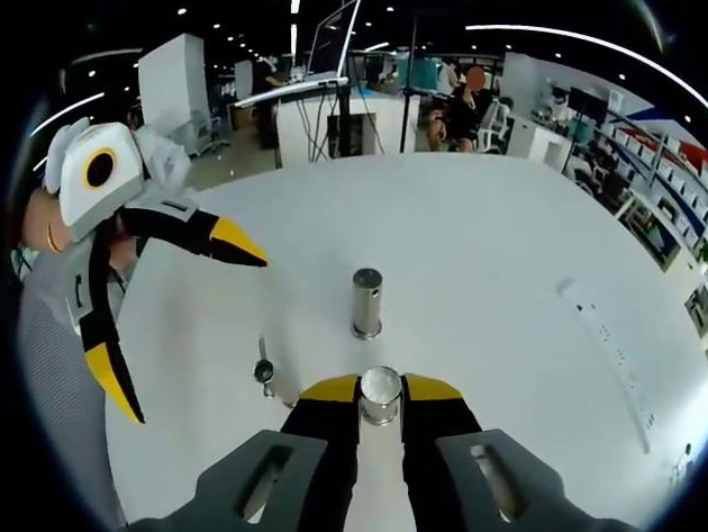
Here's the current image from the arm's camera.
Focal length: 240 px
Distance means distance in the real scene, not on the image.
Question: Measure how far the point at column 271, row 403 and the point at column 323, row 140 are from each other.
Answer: 1916 millimeters

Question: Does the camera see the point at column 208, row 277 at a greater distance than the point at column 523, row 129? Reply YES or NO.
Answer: NO

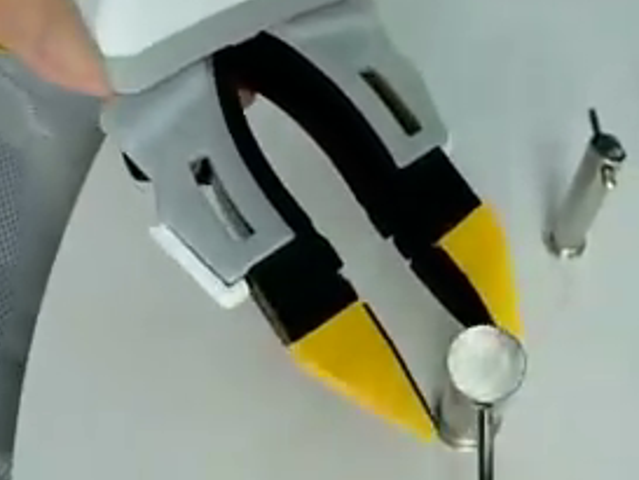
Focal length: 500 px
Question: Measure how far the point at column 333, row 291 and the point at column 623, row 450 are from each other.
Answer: 122 millimeters

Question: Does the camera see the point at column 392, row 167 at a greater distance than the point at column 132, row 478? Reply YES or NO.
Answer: NO

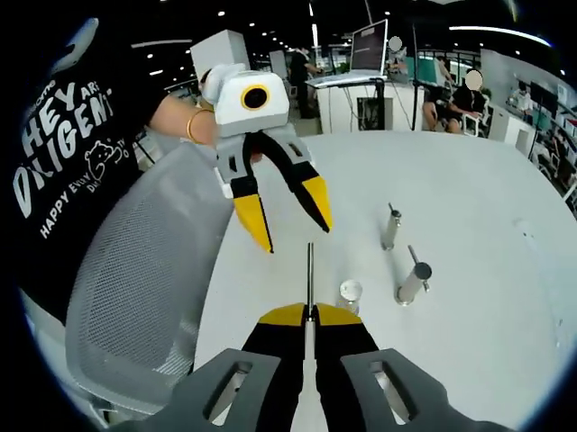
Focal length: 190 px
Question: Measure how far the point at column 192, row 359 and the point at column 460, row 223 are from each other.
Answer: 524 millimeters

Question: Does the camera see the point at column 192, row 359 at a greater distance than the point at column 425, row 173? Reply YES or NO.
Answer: NO

